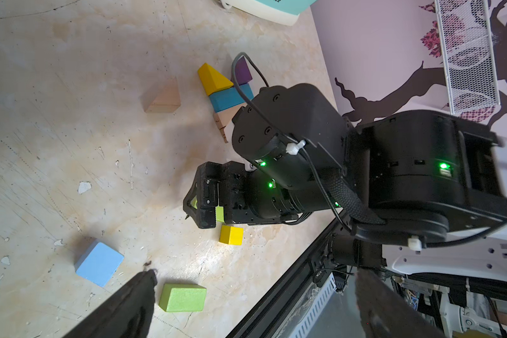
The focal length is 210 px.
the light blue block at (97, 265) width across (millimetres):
33
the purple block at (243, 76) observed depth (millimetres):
389
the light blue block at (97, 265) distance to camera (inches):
8.2
